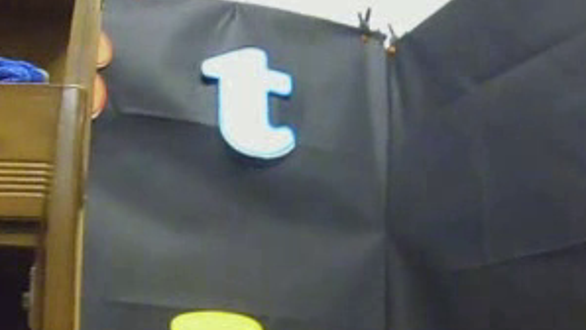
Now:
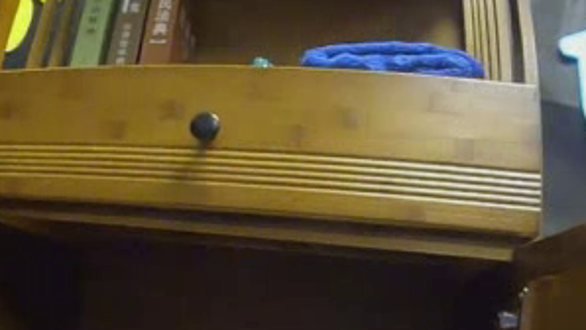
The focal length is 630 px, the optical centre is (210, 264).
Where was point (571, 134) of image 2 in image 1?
[205, 150]
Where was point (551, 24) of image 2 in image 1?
[196, 48]
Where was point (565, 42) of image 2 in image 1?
[207, 64]
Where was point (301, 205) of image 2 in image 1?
out of view
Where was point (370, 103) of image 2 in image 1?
out of view
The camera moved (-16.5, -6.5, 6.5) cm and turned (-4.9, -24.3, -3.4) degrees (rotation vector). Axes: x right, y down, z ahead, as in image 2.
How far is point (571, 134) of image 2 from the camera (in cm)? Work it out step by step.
In image 1: (205, 150)
Lens distortion: too large to triangulate
Depth by eye ≈ 98.8 cm
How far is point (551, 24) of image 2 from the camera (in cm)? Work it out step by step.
In image 1: (196, 48)
Lens distortion: too large to triangulate
Depth by eye ≈ 103.8 cm
